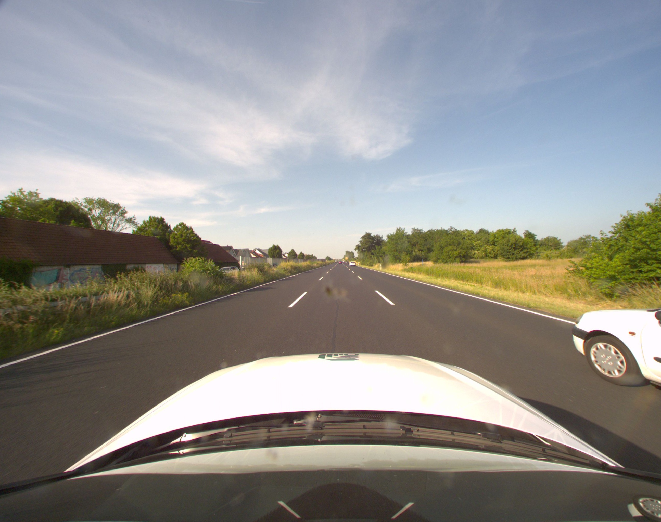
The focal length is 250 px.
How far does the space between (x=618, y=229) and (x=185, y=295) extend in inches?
750

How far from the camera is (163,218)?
40.7 metres

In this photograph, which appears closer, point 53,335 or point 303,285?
point 53,335

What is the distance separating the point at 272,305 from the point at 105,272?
93.9 ft

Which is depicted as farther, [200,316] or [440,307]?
[440,307]

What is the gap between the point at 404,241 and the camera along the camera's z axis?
222ft

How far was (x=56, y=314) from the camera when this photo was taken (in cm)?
572

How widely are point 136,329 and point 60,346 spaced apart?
135 cm

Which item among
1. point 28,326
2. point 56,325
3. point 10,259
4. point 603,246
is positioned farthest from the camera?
point 10,259

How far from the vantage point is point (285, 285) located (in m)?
16.1

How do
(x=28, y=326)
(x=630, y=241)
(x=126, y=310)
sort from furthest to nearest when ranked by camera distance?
(x=630, y=241) → (x=126, y=310) → (x=28, y=326)

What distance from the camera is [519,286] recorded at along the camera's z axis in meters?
14.7

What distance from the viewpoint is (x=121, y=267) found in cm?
2840

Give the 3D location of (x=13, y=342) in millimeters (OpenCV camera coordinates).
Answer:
(-6058, 1548, 4658)

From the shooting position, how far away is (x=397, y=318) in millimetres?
6464

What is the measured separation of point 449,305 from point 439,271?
19512 mm

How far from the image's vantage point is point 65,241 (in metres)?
24.3

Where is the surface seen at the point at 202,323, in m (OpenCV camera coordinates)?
(-3.40, 1.62, 6.36)

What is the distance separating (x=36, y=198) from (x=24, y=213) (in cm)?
606

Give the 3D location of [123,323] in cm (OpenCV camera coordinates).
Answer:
(-557, 167, 652)

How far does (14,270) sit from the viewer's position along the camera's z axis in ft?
62.1

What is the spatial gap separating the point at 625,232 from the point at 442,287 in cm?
819

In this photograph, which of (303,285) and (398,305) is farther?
(303,285)
